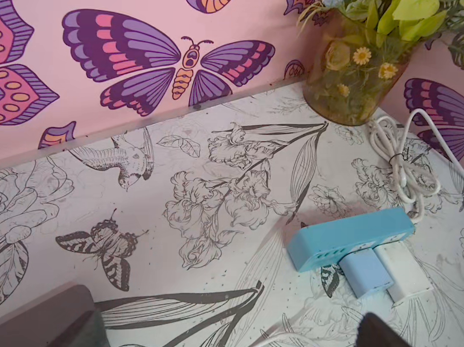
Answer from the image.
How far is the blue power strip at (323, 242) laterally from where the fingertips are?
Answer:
Right by 10.1 centimetres
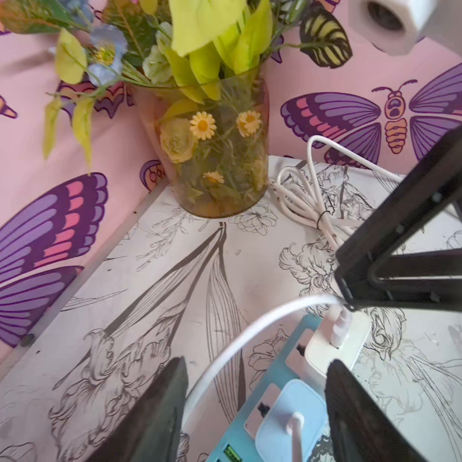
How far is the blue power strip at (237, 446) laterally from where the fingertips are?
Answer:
Left by 1.4 centimetres
